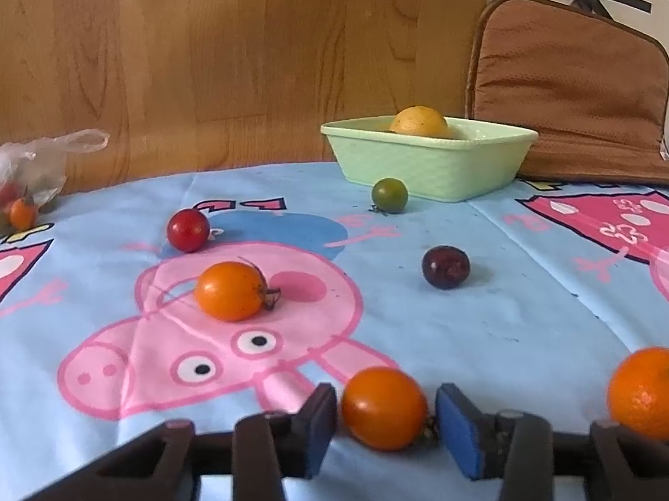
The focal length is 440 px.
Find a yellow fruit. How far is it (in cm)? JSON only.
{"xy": [423, 122], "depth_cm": 43.3}
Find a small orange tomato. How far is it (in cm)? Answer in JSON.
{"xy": [229, 290], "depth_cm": 20.0}
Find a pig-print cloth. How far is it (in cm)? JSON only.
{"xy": [91, 351], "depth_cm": 18.0}
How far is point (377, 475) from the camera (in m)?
0.141
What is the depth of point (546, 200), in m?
0.372
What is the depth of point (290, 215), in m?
0.326
